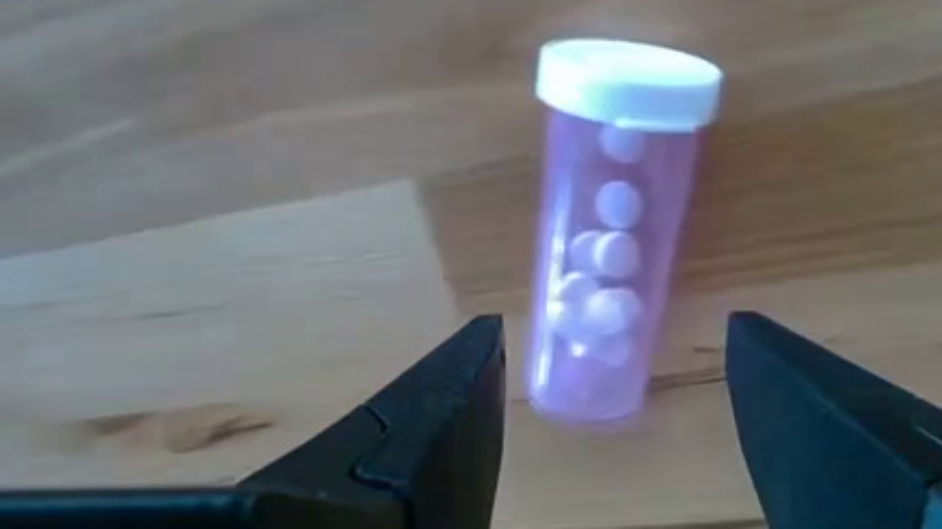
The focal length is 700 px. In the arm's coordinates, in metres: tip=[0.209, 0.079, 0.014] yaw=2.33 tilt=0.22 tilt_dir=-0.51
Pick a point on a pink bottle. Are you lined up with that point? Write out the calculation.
Pink bottle: at (599, 273)
Spot straight below the gripper: (638, 293)
Gap right in the picture ≈ -0.007 m
Gap up in the picture ≈ 0.004 m
Picture right, in the arm's axes = (cos(yaw), sin(yaw)) = (cos(2.33), sin(2.33)) = (-0.688, 0.725)
Picture up, in the arm's axes = (-sin(yaw), cos(yaw)) = (-0.725, -0.688)
Move = gap right * picture right + gap up * picture up = -0.007 * (-0.688, 0.725) + 0.004 * (-0.725, -0.688) = (0.002, -0.008) m
New position = tip + move = (0.209, 0.079) + (0.002, -0.008) = (0.211, 0.071) m
Distance to move = sqrt(0.002^2 + (-0.008)^2) = 0.008 m
Lined up (within 0.02 m)? 0.008 < 0.02, so yes
